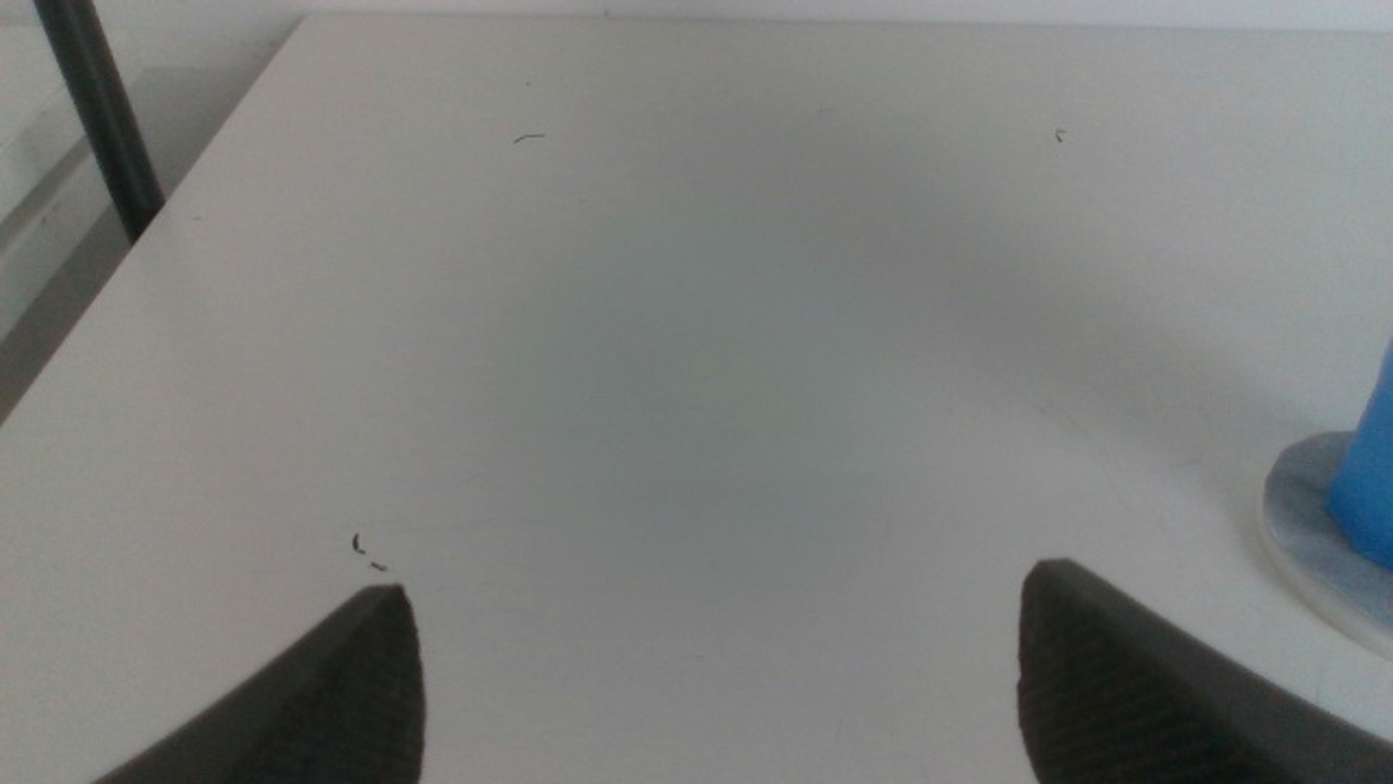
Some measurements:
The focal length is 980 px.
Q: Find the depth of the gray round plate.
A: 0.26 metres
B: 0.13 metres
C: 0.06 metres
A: A
